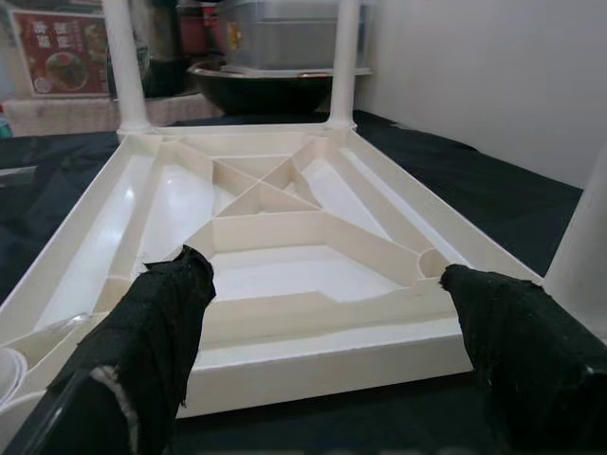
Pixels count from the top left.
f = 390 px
Question: depth of the spot at (364, 428)
Answer: About 0.173 meters.

Question: Say how far the spot at (266, 19) is from the spot at (364, 428).
Answer: About 0.654 meters.

Question: Guess how far the spot at (244, 63) is from the lens.
Answer: About 0.749 meters.

Question: depth from camera for the spot at (172, 309)
Answer: About 0.078 meters.

Question: What's the depth to the spot at (153, 208)?
Answer: About 0.333 meters.

Question: Which one is farther, camera-wise: the spot at (142, 377) or the spot at (353, 414)?
Answer: The spot at (353, 414).

